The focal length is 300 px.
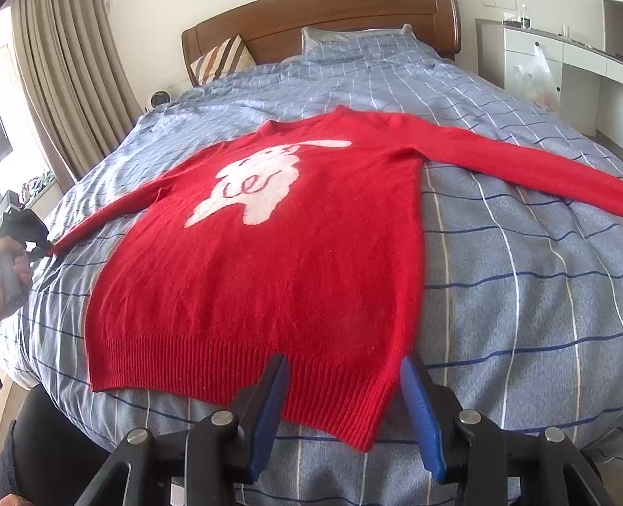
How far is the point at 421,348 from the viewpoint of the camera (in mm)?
165

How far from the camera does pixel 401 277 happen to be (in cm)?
18.5

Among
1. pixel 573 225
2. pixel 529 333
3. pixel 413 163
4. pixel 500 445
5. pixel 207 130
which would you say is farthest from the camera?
pixel 207 130

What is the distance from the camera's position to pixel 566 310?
134mm

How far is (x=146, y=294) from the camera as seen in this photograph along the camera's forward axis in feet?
0.783

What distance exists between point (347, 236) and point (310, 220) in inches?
1.51

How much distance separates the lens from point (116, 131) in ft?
6.141

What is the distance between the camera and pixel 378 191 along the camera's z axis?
0.830 feet

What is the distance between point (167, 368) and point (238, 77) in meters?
1.494

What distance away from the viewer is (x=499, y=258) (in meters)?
0.172

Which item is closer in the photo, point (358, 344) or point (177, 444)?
point (177, 444)

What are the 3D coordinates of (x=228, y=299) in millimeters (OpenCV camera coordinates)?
(-62, 33, 212)

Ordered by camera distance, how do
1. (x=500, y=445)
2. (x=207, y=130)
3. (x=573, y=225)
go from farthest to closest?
(x=207, y=130)
(x=573, y=225)
(x=500, y=445)

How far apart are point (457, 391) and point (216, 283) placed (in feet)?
0.613

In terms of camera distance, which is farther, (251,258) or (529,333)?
(251,258)

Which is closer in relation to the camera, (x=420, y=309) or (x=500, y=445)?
(x=500, y=445)

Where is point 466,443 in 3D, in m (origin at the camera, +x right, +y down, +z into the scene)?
(0.040, 0.050, 0.059)

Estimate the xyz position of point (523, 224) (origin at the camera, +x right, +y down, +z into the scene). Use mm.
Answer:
(174, -29, 199)

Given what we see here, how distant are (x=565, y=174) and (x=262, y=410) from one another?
341 millimetres

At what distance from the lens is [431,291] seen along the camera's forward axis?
7.04 inches

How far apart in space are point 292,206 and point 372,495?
0.237 m

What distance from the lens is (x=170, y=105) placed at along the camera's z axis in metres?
1.193

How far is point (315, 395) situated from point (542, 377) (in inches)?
5.62
